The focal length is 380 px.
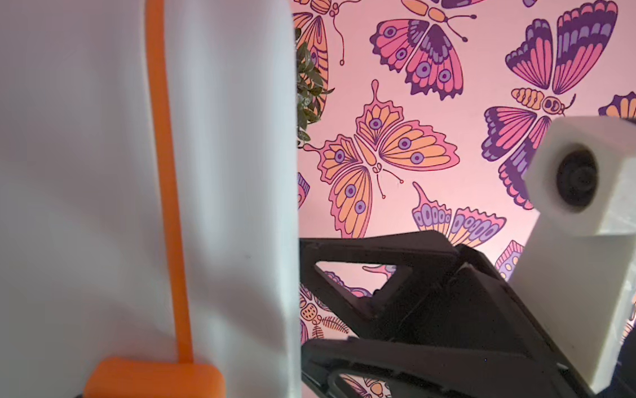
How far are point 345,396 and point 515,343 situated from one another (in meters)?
0.07

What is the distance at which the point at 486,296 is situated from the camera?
180 mm

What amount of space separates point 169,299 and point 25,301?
0.03 metres

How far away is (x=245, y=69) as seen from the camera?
73 millimetres

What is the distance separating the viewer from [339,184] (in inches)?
27.13

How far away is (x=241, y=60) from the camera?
0.237 feet

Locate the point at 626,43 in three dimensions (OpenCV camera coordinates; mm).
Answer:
(472, -229, 709)

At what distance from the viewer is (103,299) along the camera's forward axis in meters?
0.08

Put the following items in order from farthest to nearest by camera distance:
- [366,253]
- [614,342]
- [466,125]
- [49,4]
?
[466,125] > [366,253] > [614,342] > [49,4]

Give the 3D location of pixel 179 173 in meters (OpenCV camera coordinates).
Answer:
(-0.028, -0.005, 0.073)

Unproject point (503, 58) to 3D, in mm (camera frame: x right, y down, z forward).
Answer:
(290, -212, 688)

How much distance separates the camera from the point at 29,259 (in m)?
0.07

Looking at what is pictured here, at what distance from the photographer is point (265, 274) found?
8.3 centimetres

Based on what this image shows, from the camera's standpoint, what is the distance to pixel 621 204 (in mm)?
136

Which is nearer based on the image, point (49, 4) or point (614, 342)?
point (49, 4)

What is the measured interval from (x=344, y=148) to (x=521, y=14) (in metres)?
0.33

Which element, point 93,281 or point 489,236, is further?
point 489,236

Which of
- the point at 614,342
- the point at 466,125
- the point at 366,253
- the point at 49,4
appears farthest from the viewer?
the point at 466,125

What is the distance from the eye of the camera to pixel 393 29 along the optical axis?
65.7cm

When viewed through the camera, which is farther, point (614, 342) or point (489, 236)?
point (489, 236)

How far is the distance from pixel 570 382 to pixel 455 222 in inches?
23.25

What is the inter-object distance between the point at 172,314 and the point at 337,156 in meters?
0.61

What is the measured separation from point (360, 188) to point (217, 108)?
0.63m
